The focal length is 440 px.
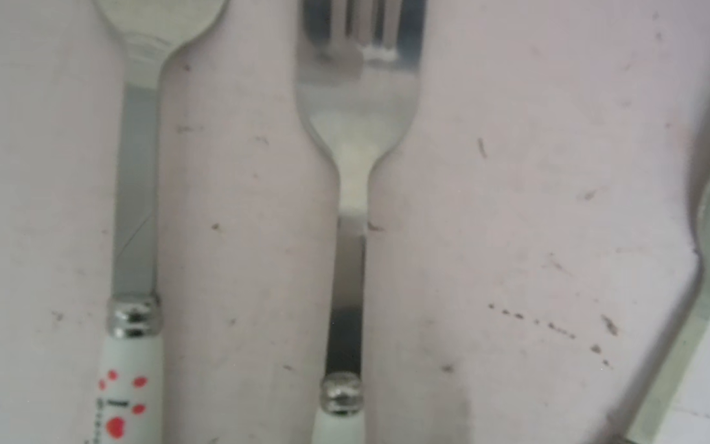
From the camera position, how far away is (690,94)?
0.089 meters

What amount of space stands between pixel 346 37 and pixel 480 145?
3.2cm

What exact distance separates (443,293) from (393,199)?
0.072 ft

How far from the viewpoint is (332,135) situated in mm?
85

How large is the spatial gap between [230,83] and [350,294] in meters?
0.043

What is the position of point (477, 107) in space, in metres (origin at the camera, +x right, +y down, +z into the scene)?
(0.024, -0.021, 0.087)

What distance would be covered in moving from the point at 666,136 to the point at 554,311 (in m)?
0.042

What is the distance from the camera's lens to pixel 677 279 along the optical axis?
0.095 meters

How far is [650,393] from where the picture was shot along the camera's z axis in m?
0.096

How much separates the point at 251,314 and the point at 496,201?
55 millimetres

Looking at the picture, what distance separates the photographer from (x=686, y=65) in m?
0.088

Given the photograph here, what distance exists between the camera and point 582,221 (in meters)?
0.091

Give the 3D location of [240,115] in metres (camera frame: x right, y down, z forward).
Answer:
(-0.021, -0.018, 0.084)

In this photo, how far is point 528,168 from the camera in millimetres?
89

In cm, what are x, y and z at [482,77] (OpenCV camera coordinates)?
(2.5, -2.6, 8.6)

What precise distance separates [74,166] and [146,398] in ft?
0.138

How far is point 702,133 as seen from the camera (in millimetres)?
91

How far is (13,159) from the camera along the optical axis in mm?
82
